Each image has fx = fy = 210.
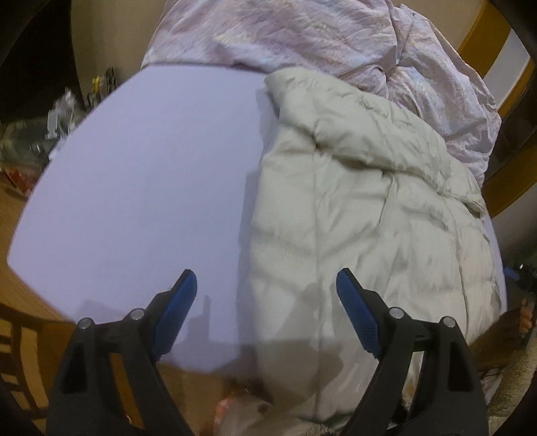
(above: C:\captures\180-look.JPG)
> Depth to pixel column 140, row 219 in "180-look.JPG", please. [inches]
Estimated at 6.5in.
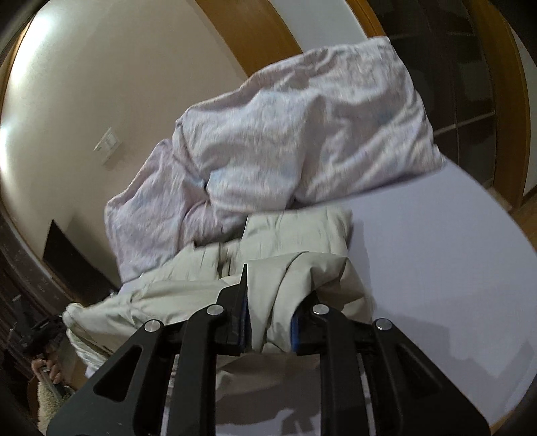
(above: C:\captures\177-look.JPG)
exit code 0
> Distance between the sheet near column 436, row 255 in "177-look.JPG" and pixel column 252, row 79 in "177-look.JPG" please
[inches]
It's about 20.1in.
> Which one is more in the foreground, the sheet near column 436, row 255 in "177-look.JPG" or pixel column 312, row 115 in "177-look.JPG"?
It looks like the sheet near column 436, row 255 in "177-look.JPG" is nearer.
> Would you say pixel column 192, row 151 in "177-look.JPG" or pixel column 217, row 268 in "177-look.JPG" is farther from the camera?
Pixel column 192, row 151 in "177-look.JPG" sits farther back.
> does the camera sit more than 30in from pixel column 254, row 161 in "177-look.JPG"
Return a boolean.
false
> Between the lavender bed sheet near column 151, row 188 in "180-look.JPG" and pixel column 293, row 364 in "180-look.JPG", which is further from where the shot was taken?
the lavender bed sheet near column 151, row 188 in "180-look.JPG"
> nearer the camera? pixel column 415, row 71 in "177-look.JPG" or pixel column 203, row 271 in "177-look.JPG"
The closer one is pixel column 203, row 271 in "177-look.JPG".
